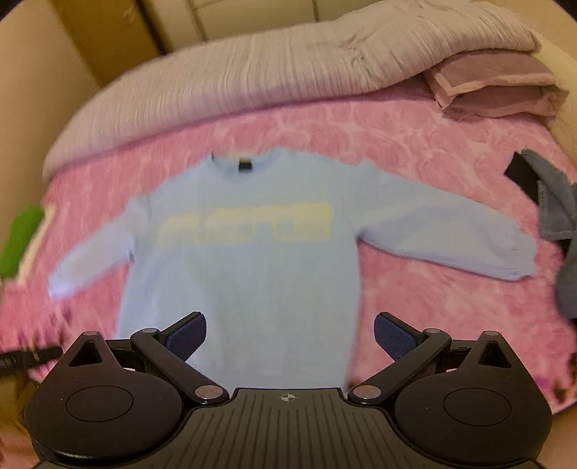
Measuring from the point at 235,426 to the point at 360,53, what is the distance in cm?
87.2

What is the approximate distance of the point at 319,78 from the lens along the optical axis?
0.620 meters

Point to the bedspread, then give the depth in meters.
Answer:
(415,151), 0.523 meters

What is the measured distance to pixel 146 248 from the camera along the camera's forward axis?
1.709ft

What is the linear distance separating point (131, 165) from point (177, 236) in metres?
0.397

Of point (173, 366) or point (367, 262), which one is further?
point (367, 262)

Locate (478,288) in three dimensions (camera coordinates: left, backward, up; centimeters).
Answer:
(-32.8, -36.4, -6.7)

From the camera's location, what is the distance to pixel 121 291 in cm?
49.7

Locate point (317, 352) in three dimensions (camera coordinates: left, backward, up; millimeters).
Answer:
(-48, -366, -150)

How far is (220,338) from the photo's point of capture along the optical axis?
0.399 m

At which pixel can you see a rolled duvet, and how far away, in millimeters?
[289, 61], 633 millimeters

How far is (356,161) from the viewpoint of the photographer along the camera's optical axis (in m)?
0.537

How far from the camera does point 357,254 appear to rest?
432mm

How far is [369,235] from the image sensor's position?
1.460 feet

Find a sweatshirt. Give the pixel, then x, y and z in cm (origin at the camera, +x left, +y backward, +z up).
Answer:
(245, 266), at (6.7, -45.7, -3.0)

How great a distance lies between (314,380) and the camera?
34.7 cm

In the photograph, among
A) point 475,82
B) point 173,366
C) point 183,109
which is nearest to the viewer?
point 173,366

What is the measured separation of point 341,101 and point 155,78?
2.381 ft

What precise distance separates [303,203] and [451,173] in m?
0.333

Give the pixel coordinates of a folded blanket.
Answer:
(497, 90)

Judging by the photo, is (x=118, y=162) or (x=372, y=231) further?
(x=118, y=162)
